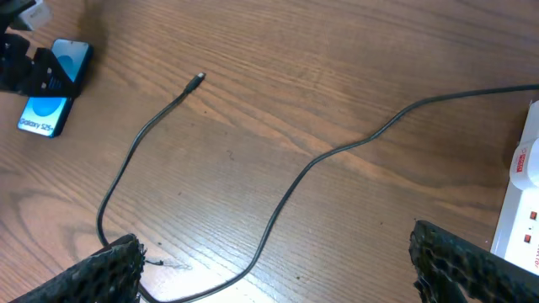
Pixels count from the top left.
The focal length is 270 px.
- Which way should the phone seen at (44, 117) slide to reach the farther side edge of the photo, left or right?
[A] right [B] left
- [A] right
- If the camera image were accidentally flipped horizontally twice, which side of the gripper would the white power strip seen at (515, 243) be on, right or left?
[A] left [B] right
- [B] right
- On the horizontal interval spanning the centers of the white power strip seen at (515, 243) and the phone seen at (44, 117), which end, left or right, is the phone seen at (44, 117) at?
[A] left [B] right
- [A] left
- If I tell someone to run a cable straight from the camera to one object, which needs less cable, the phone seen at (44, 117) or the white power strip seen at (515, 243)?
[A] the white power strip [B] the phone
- [A] the white power strip
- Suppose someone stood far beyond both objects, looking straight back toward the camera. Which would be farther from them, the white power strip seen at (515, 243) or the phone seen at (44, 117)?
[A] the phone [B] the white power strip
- [B] the white power strip
